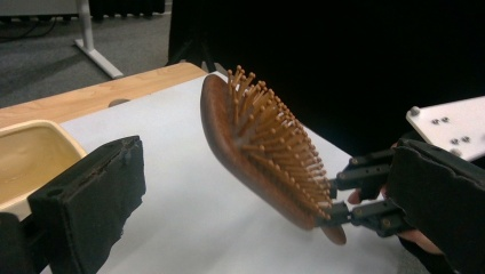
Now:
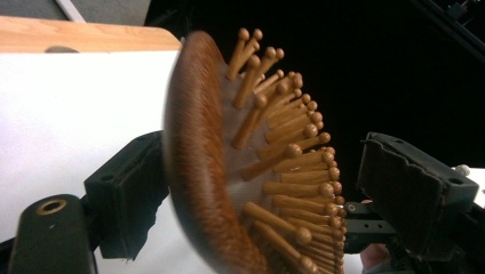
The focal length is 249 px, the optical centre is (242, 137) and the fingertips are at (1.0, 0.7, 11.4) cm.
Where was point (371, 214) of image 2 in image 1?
[371, 162]
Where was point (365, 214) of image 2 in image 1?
[365, 163]
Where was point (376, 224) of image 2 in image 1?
[375, 168]
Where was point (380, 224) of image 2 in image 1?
[378, 168]
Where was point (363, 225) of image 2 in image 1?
[364, 171]
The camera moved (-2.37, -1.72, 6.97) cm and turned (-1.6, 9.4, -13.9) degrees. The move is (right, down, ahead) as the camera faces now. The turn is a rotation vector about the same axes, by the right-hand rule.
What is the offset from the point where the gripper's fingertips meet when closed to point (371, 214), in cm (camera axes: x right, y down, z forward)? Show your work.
Same point in image 1: (371, 162)
Lens distortion: small
With the camera's turn undone = (371, 162) rotated by (1.6, -9.4, 13.9) degrees = (315, 177)
Disparity in x = 315 - 371 = -56 px
Pixels from centre = 315 - 242 = 73 px
Depth = (focal length * move right - pixels from centre * move ahead) / disparity = (249 * (-2.37) - 73 * 6.97) / (-56) = (-590.13 - 508.81) / (-56) = -1098.94 / (-56) = 19.6 cm
Right of the camera = (x - centre x) * depth / focal length = (371 - 242) * 19.6 / 249 = 10.2 cm
Down from the camera = (y - centre y) * depth / focal length = (214 - 137) * 19.6 / 249 = 6.1 cm
From the fingertips = (right, down, depth) - fingertips = (10.2, 6.1, 19.6) - (1.0, 0.7, 11.4) = (9.2, 5.4, 8.2) cm
Between the fingers? no
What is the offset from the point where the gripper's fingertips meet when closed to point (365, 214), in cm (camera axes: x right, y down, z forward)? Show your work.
Same point in image 1: (365, 163)
Lens distortion: small
With the camera's turn undone = (365, 163) rotated by (1.6, -9.4, 13.9) degrees = (309, 177)
Disparity in x = 309 - 365 = -56 px
Pixels from centre = 309 - 242 = 67 px
Depth = (focal length * move right - pixels from centre * move ahead) / disparity = (249 * (-2.37) - 67 * 6.97) / (-56) = (-590.13 - 466.99) / (-56) = -1057.12 / (-56) = 18.9 cm
Right of the camera = (x - centre x) * depth / focal length = (365 - 242) * 18.9 / 249 = 9.3 cm
Down from the camera = (y - centre y) * depth / focal length = (214 - 137) * 18.9 / 249 = 5.8 cm
From the fingertips = (right, down, depth) - fingertips = (9.3, 5.8, 18.9) - (1.0, 0.7, 11.4) = (8.3, 5.1, 7.5) cm
Between the fingers? no
